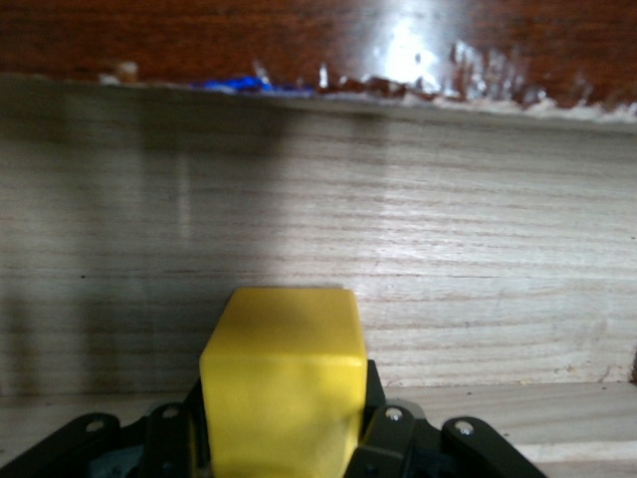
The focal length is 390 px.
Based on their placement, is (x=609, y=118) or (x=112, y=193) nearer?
(x=609, y=118)

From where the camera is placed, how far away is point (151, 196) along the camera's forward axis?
150mm

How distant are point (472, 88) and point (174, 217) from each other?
122 mm

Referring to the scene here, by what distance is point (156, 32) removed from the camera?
59 mm

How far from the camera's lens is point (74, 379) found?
6.34 inches

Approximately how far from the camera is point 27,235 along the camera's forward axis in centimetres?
14.8

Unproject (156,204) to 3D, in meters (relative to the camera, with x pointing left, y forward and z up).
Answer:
(0.064, 0.150, 0.014)

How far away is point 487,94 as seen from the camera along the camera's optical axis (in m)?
0.065

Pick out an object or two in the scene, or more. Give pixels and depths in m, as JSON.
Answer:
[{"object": "yellow block", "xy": [284, 373], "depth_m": 0.114}]

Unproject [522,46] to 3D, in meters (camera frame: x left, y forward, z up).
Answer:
(-0.034, 0.064, 0.033)

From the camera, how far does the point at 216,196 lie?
0.500ft

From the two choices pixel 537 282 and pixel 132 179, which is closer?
pixel 132 179

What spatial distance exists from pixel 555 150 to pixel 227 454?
0.570ft

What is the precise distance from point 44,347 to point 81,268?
3.8cm

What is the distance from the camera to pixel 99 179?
0.146 m

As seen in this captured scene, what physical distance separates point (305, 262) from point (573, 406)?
0.139 meters

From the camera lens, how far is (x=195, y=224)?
154 mm
